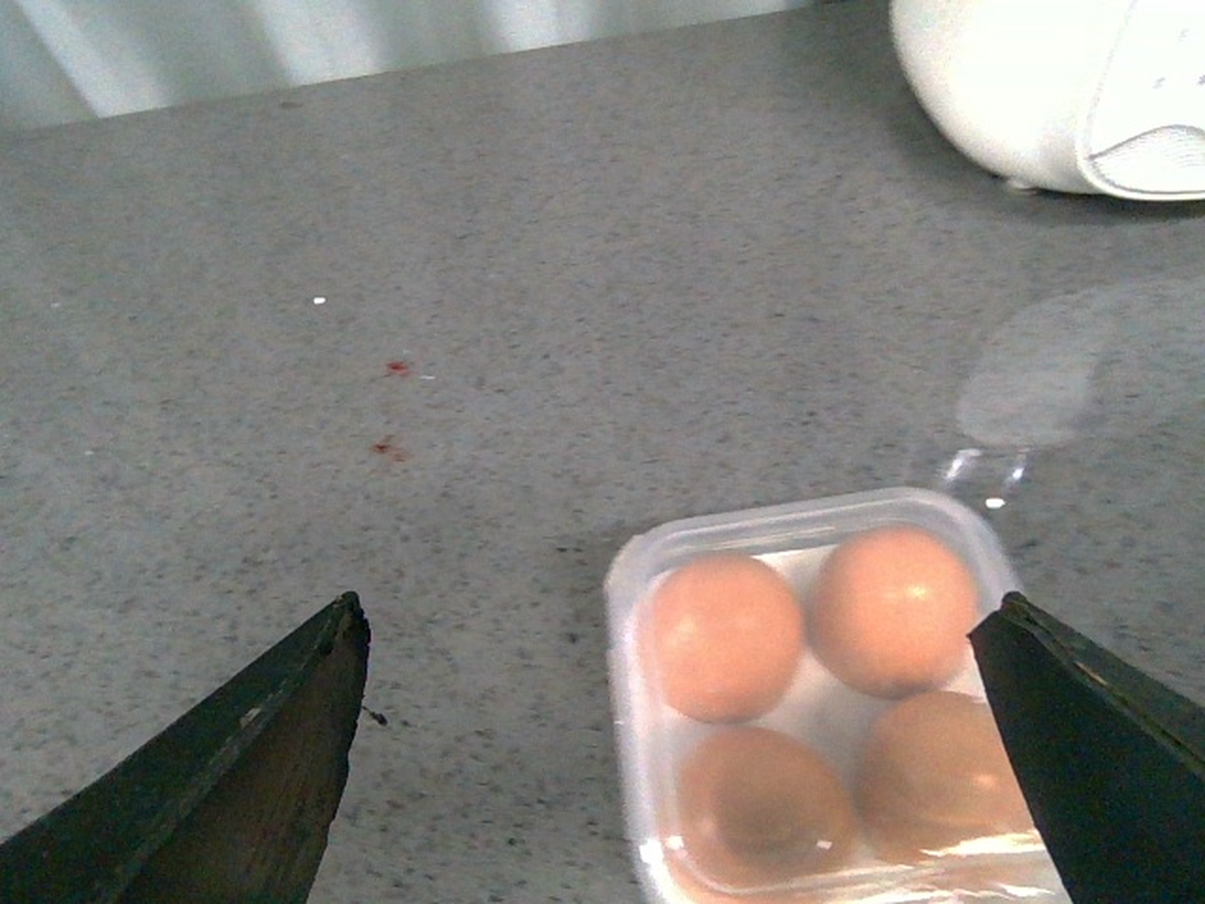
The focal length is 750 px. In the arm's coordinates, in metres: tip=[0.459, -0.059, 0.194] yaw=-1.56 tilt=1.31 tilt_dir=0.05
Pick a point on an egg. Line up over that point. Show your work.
Egg: pixel (893, 603)
Going straight down, the gripper lands at: (687, 825)
Error right in the image ≈ 0.053 m
Error up in the image ≈ 0.046 m
Image right, in the arm's axes = (cos(yaw), sin(yaw)) = (cos(-1.56), sin(-1.56)) = (0.011, -1.000)
Image up, in the arm's axes = (-sin(yaw), cos(yaw)) = (1.000, 0.011)
Move = error right * image right + error up * image up = 0.053 * (0.011, -1.000) + 0.046 * (1.000, 0.011) = (0.047, -0.052) m
New position = tip + move = (0.459, -0.059) + (0.047, -0.052) = (0.506, -0.111) m
Distance to move = sqrt(0.047^2 + (-0.052)^2) = 0.070 m
Lined up to begin with (within 0.02 m)? 0.070 >= 0.02, so no
